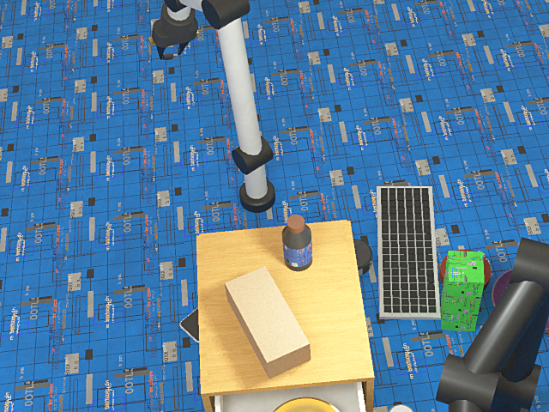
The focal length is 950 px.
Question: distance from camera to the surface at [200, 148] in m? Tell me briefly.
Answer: About 2.38 meters.

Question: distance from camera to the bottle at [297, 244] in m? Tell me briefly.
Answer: About 1.62 meters.

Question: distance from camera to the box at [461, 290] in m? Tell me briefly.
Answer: About 1.89 meters.

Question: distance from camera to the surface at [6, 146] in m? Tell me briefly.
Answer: About 2.42 meters.

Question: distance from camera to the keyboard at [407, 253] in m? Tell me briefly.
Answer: About 2.13 meters.

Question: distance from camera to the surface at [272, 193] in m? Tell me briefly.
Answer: About 2.23 meters.

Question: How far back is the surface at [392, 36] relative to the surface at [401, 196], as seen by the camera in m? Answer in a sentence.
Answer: The surface at [392, 36] is farther by 0.36 meters.

